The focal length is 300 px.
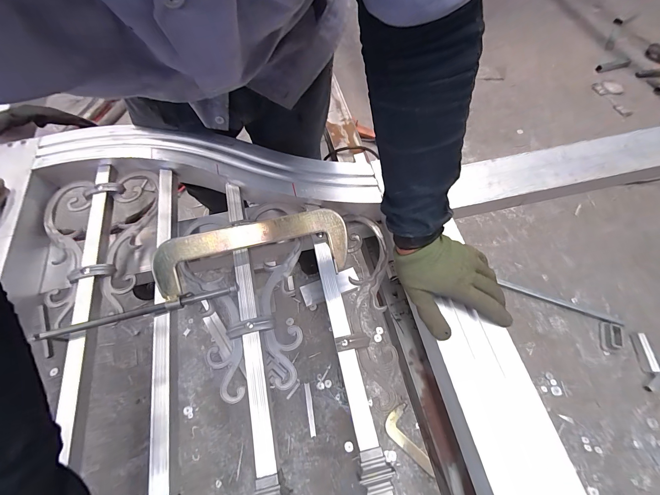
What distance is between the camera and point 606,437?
86.1 centimetres

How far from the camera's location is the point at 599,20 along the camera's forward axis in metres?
1.835

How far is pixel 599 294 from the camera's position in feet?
3.445

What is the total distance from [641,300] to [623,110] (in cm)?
97.9

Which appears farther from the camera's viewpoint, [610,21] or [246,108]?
[610,21]

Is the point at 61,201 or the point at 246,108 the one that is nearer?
the point at 246,108

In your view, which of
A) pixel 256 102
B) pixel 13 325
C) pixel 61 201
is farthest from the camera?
pixel 61 201

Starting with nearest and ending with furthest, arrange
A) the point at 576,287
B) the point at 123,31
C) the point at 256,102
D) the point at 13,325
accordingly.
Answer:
the point at 123,31 < the point at 13,325 < the point at 256,102 < the point at 576,287

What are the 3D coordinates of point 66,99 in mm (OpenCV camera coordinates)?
(-1423, -801, 1597)

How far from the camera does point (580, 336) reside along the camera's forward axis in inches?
38.97

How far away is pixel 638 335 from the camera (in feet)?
3.158

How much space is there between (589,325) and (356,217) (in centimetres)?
99.2

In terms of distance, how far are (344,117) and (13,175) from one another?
29.18 inches

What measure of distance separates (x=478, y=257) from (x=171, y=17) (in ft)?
1.441

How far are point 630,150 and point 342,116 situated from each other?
666 millimetres

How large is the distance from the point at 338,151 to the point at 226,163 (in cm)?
30.9

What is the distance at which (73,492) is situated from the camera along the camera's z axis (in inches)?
10.32

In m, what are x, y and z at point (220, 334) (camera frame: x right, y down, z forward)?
(-0.387, 0.309, 1.050)

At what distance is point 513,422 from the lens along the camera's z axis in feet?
1.212

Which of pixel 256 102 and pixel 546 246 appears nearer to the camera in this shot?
pixel 256 102

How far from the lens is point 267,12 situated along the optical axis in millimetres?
253

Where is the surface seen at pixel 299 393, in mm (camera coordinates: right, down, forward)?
(-99, 470, 951)

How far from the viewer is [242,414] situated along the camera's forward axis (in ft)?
3.044
